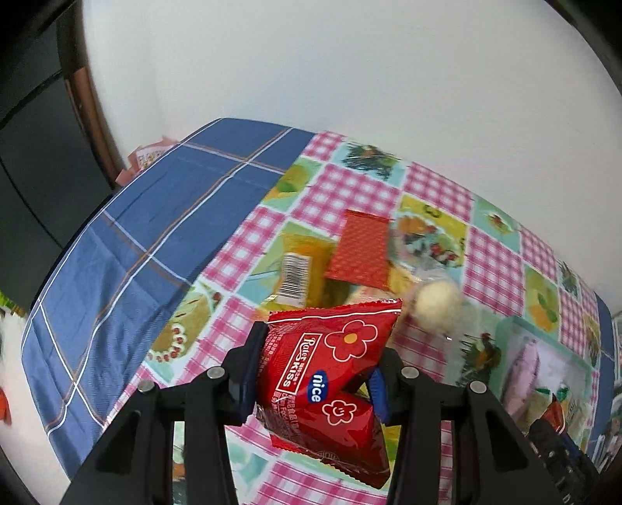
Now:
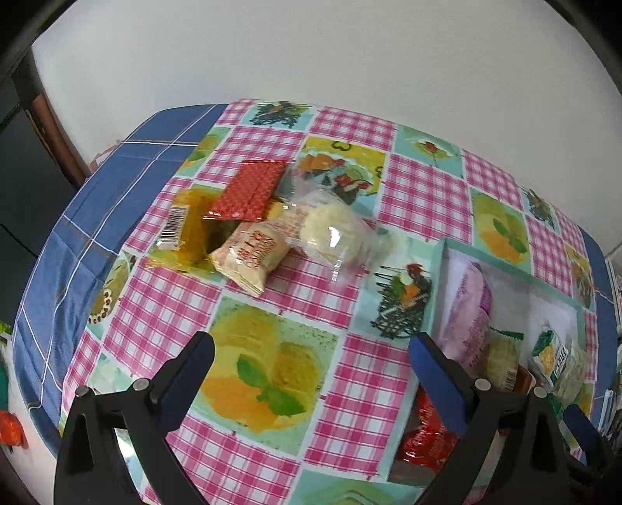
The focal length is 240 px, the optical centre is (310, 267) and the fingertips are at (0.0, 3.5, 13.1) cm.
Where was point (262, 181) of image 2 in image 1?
[377, 242]
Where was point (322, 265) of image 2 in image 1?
[423, 331]
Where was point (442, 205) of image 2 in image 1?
[505, 280]
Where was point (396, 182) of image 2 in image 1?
[475, 256]
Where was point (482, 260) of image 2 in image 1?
[531, 332]
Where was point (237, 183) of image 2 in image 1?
[351, 239]
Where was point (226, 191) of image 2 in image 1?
[343, 246]
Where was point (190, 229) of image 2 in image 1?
[317, 287]
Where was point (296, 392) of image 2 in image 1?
[396, 440]
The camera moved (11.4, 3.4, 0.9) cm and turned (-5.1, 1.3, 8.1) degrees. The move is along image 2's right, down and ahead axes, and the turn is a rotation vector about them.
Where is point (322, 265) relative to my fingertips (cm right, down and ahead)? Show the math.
Same point in image 1: (423, 331)
Lens distortion: too large to triangulate
Depth by eye ≈ 20.9 cm
Right of the camera = (x − centre x) × depth ÷ focal length = (322 − 310) × 20.9 ÷ 240 = 1.0 cm
Down from the camera = (y − centre y) × depth ÷ focal length = (265 − 267) × 20.9 ÷ 240 = -0.2 cm
From the fingertips = (right, down, depth) − fingertips = (1.0, -0.2, 20.9) − (0.0, 3.5, 13.1) = (1.0, -3.7, 7.8) cm
Between the fingers? no
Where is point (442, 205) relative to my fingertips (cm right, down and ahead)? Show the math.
Same point in image 1: (505, 280)
Lens distortion: too large to triangulate
Depth by eye ≈ 25.9 cm
Right of the camera ≈ 16.5 cm
Down from the camera ≈ -7.7 cm
From the fingertips = (right, down, depth) − fingertips = (16.5, -7.7, 25.9) − (0.0, 3.5, 13.1) = (16.5, -11.2, 12.8) cm
Between the fingers? no
